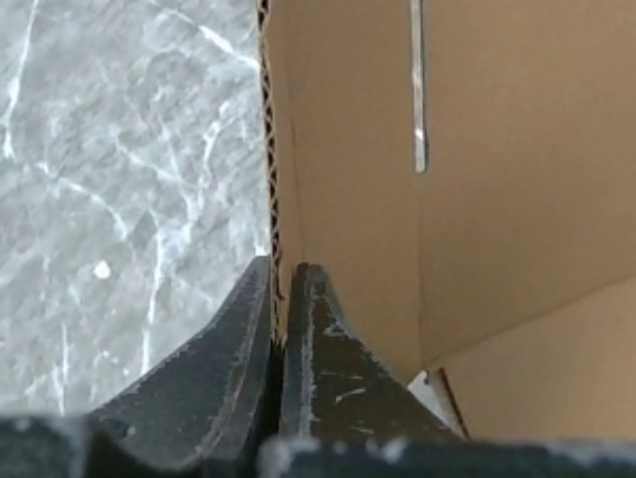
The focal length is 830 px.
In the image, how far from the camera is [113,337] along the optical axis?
1.413ft

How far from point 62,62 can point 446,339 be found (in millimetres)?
375

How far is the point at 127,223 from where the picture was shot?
0.462m

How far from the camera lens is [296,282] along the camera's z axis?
0.441 feet

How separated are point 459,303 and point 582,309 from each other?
0.058 metres

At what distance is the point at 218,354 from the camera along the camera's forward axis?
0.101 metres

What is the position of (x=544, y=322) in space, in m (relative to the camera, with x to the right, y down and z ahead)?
(0.075, 0.027, 0.275)

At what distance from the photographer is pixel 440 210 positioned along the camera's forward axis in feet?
0.759

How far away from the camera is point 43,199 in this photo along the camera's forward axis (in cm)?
48.1

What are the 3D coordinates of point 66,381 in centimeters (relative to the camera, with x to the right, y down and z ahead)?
(-12.7, 7.2, 42.4)

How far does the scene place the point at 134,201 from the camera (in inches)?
18.43

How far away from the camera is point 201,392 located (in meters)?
0.089

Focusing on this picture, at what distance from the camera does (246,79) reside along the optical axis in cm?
49.5

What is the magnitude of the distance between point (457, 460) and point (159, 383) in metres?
0.064

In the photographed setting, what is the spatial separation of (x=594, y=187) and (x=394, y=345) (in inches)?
3.37

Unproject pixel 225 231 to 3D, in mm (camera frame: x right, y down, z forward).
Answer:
(-50, -5, 448)
